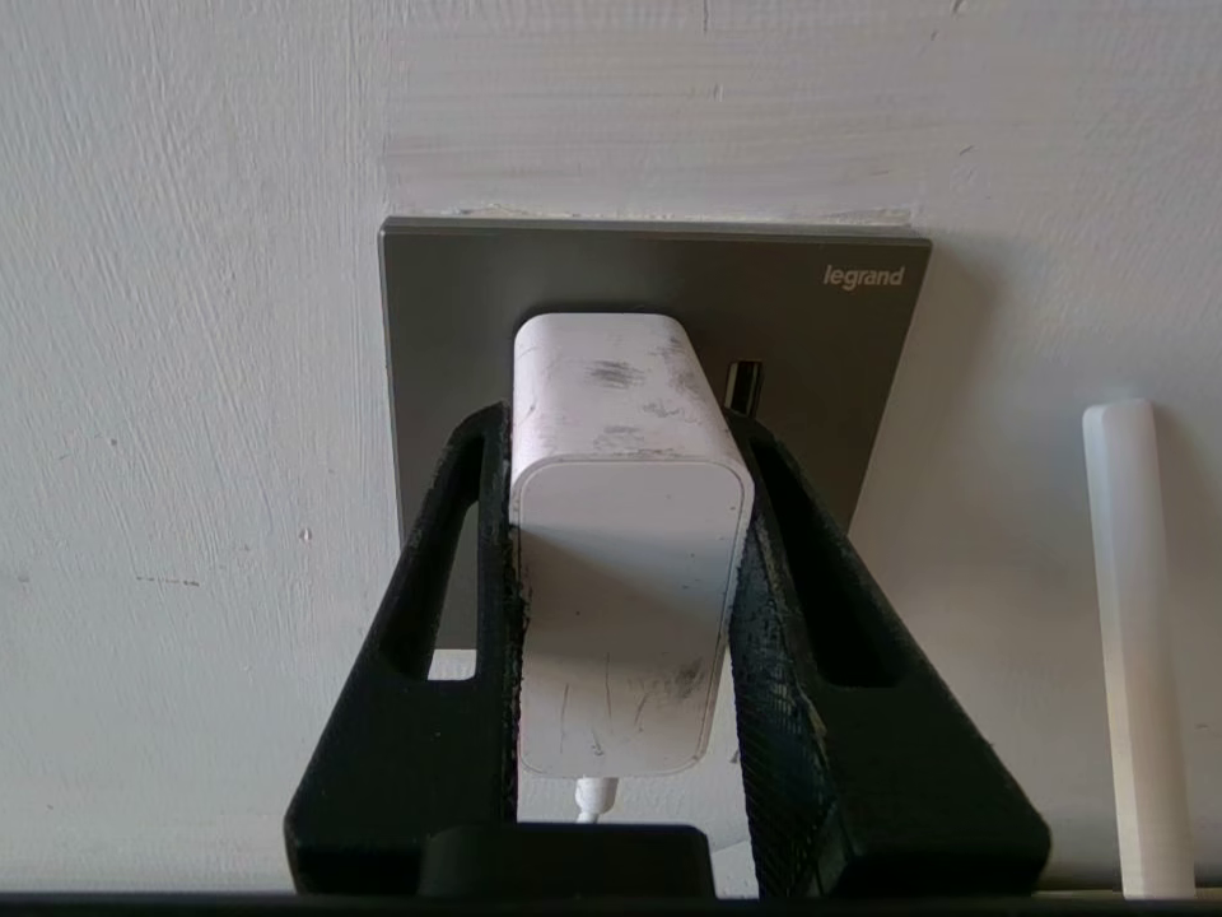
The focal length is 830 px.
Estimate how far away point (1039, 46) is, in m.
0.119
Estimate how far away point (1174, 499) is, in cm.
16.4
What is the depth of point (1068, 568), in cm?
17.3
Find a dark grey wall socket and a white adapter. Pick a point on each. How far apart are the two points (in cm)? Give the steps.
Dark grey wall socket: at (644, 269), depth ≈ 13.0 cm
White adapter: at (620, 561), depth ≈ 10.5 cm
Offset across the image ≈ 4.3 cm
Depth offset = 13.0 - 10.5 = 2.5 cm
Distance = √(offset across the image² + depth offset²) = √(4.3² + 2.5²) = 5.0 cm
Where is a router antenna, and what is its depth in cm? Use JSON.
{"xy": [1134, 637], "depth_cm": 14.5}
